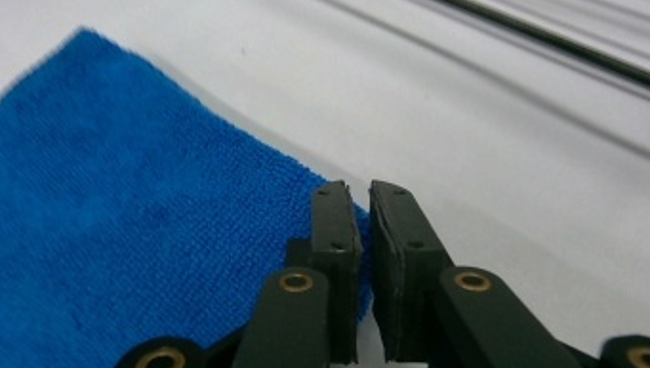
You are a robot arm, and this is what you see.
> Can you tell how far the blue cloth near (111, 246) is from the camera in millimetres?
About 106 mm.
> How far does the camera sit from the spot at (599, 210) in millimetres?
I'd estimate 122 mm.
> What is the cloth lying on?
A white surface.
> Need depth of the spot at (10, 334) from the camera. (Unit: millimetres)
It's 96 mm away.
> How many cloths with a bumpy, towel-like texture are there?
Just one.
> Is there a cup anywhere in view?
No, there is no cup in view.
